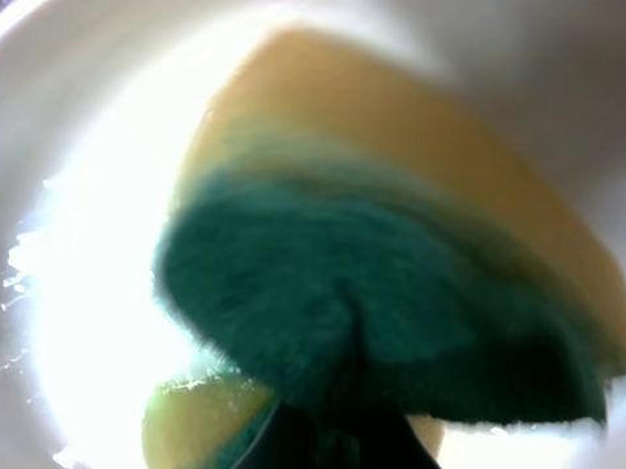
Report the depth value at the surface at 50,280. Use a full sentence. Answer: In camera coordinates, the surface at 50,280 has a depth of 3.6 in.
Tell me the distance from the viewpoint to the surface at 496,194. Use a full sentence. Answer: From the viewpoint of this photo, the surface at 496,194 is 3.0 in away.
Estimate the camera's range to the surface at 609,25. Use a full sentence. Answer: In camera coordinates, the surface at 609,25 has a depth of 2.7 in.
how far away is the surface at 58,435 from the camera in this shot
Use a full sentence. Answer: The camera depth at the surface at 58,435 is 4.3 in.
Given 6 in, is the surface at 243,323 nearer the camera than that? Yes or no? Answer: Yes.
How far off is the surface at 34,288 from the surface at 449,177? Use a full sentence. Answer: The vector from the surface at 449,177 to the surface at 34,288 has a length of 3.4 in.
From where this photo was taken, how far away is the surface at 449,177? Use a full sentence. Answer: The distance between the lens and the surface at 449,177 is 2.9 in.
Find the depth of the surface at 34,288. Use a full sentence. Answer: The distance from the camera to the surface at 34,288 is 3.6 in.
